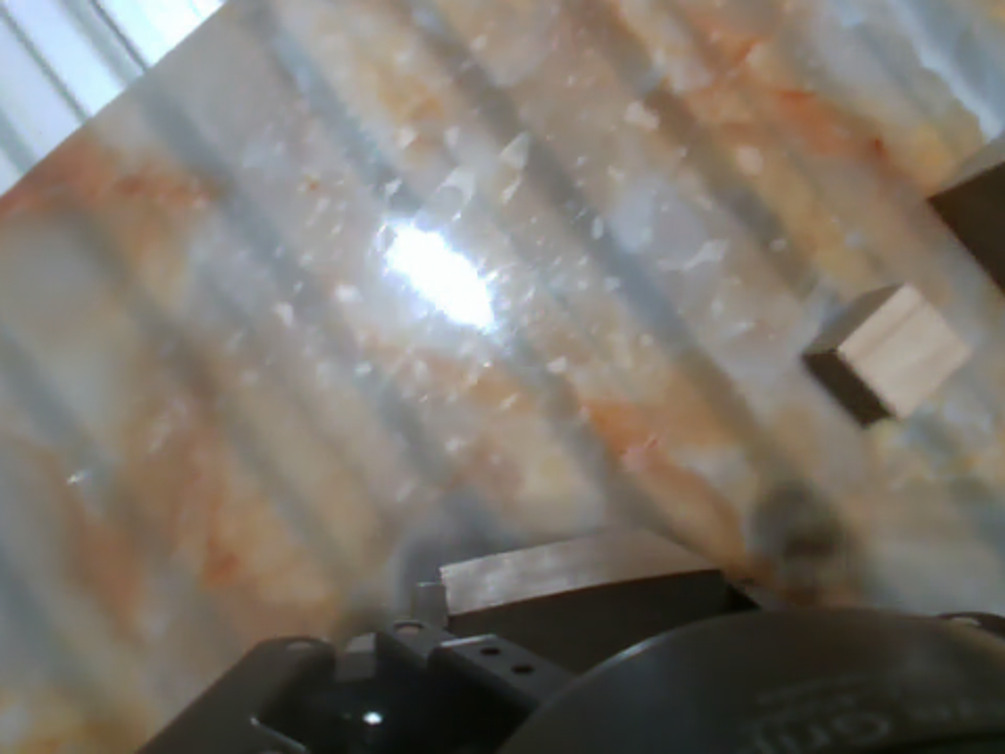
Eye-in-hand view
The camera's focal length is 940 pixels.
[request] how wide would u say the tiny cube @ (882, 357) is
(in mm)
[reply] 40 millimetres.
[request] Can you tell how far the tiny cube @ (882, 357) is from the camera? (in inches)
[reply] 11.3 inches.
